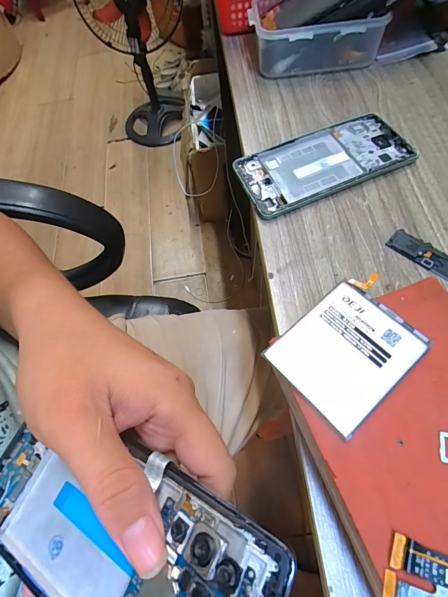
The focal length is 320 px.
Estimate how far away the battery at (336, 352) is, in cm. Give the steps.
Edges: (306, 400), (394, 312)
Real size ≈ 7.1 cm
Apparent size = √((394 - 306)² + (400 - 312)²) = 124 px
Depth = focal length · real size / apparent size = 320 · 7.1 / 124 = 18.3 cm
